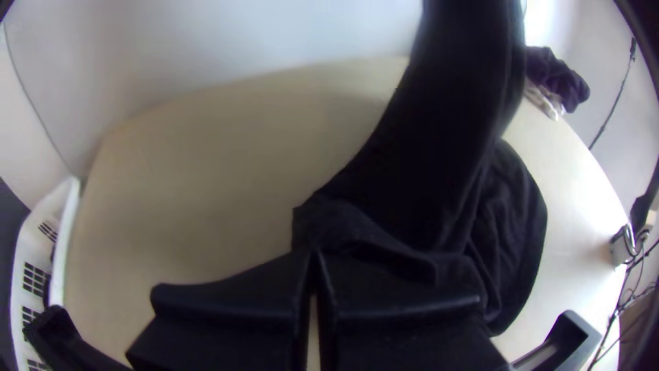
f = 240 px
pixel (223, 216) vs pixel (261, 67), which is further away

pixel (261, 67)

For this image, determine the depth of pixel (134, 93).

0.452 m

Looking at this photo, is pixel (156, 216) or pixel (382, 83) farther from where the picture was taken?

pixel (382, 83)

Less than 0.84 m between the lens and pixel (263, 75)? Write 1 for yes and 0 for no.

1

From where this photo was taken, how far away is pixel (296, 126)?

0.332 m

Let me check the distance from pixel (263, 75) to pixel (382, 83).

0.241 m

